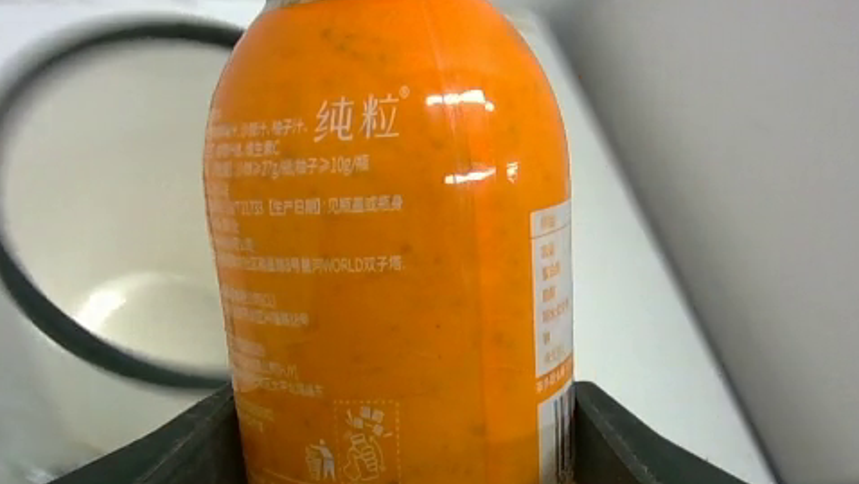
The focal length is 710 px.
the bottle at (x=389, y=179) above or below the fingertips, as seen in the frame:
Above.
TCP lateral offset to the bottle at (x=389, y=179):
Left 0.001 m.
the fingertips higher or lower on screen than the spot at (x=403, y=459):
Higher.
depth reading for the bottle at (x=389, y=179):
0.094 m.
